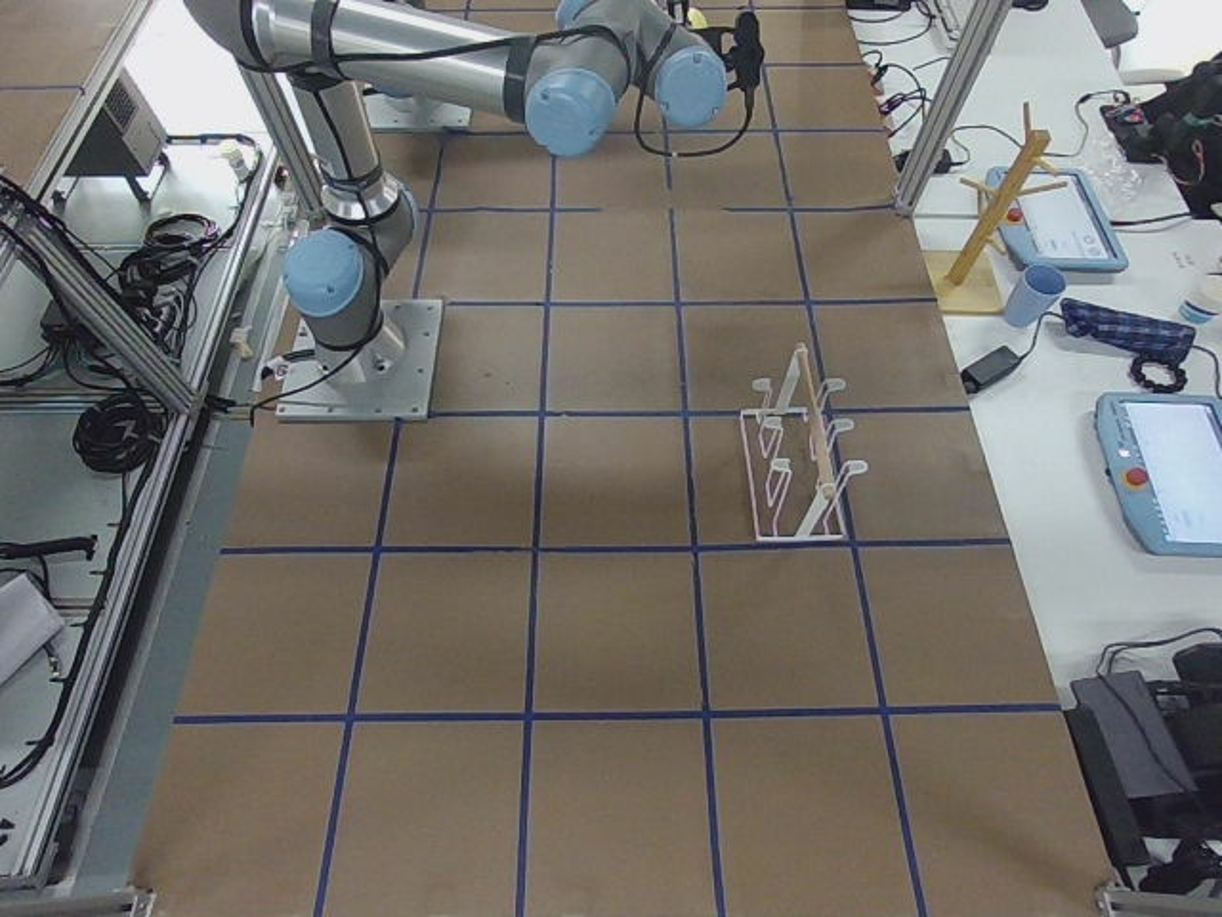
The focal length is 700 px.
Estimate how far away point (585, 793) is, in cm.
89.9
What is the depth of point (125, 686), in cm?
176.2
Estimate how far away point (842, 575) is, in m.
1.04
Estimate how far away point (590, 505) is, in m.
1.10
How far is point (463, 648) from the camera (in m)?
0.99
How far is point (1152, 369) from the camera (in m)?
1.30
